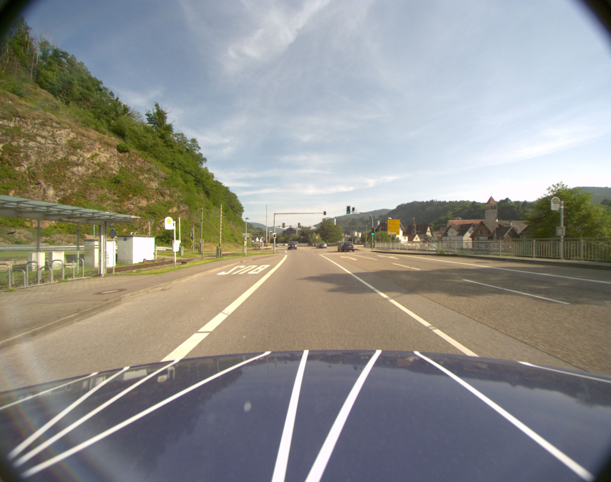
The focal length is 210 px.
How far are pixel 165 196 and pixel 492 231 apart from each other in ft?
334

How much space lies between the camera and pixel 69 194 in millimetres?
36786

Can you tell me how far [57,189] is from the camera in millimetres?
35436

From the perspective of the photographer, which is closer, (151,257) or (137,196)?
(151,257)

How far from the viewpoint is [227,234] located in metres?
66.3

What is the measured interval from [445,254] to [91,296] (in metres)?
22.2

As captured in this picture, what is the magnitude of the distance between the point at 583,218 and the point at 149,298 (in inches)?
1035

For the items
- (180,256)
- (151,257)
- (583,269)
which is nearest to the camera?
(583,269)

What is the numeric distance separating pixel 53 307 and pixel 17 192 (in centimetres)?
4541

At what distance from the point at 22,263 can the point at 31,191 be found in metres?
29.5

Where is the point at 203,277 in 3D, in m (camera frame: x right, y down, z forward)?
(-5.36, 1.74, 11.10)

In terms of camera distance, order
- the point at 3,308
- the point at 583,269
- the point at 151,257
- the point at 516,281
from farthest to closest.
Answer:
the point at 151,257 > the point at 583,269 > the point at 516,281 > the point at 3,308

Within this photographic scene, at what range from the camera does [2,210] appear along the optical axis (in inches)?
253

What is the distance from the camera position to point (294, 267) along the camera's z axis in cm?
1392

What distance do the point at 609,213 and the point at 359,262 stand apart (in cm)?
1757

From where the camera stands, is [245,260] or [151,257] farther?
[151,257]

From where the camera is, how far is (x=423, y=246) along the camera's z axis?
25.0 metres

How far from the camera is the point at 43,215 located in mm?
7773

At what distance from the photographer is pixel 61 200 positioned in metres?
35.8

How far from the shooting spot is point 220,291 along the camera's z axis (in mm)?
7836

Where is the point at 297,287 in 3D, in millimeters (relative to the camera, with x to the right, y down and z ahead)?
(-360, 1658, 8127)

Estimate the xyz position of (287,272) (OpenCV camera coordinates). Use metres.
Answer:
(-1.08, 1.63, 11.80)

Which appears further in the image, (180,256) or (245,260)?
(180,256)
